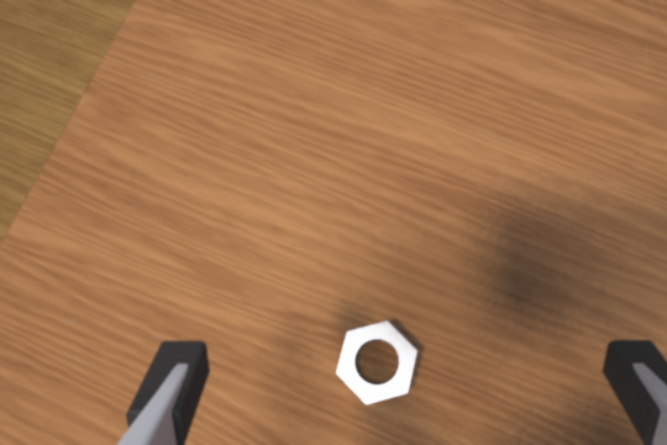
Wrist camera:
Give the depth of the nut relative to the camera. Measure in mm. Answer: 213 mm
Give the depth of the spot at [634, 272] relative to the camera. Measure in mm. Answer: 230 mm
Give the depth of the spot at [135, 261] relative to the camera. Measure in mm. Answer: 241 mm
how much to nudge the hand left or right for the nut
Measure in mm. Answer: left 11 mm
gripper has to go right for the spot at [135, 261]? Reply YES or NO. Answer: NO
